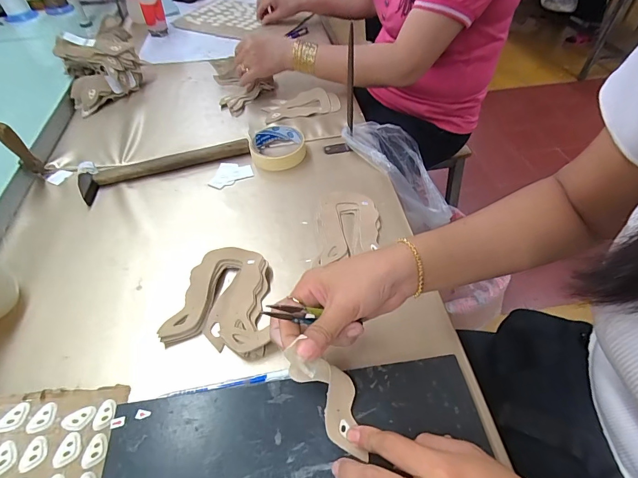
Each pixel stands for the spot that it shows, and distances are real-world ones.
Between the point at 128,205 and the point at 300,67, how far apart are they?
38.7cm

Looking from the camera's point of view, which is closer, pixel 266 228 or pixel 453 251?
pixel 453 251

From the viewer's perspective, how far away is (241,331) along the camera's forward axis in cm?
37.1

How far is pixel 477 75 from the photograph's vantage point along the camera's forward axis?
750 mm

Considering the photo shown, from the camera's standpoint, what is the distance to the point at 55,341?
39.0 centimetres

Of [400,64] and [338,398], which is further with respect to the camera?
[400,64]

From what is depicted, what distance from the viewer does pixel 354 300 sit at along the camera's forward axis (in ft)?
0.95

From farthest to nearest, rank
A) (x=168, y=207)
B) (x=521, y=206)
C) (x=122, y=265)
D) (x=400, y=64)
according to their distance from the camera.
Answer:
(x=400, y=64), (x=168, y=207), (x=122, y=265), (x=521, y=206)

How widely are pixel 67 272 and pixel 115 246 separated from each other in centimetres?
6.0

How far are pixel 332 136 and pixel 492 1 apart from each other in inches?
14.35

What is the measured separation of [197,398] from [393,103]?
0.70 metres

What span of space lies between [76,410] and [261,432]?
0.556 ft

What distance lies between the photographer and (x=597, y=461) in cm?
29.1

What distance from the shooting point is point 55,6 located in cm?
94.5

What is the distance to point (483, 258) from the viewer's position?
0.33m

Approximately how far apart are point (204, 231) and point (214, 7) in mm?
838

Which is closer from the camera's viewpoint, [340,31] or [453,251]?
[453,251]

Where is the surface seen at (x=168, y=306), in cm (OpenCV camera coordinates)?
(-16.5, 7.5, 40.3)

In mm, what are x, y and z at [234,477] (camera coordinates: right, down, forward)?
(-65, 183, 281)

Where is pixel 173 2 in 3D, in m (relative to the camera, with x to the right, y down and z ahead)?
(-0.402, -0.652, 1.012)

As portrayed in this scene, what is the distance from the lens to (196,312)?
390 mm

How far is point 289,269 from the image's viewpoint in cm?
43.5

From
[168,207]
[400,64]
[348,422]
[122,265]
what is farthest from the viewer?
[400,64]
